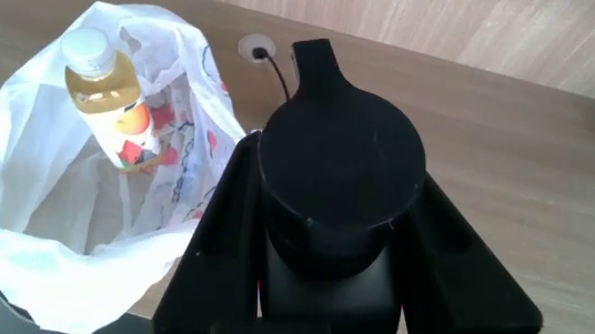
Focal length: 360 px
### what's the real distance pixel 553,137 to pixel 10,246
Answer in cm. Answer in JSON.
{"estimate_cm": 70.9}

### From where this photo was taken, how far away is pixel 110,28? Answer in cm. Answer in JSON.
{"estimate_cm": 38.2}

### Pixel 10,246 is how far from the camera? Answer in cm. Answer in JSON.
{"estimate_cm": 30.3}

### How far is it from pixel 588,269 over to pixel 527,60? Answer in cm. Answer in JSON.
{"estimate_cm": 32.0}

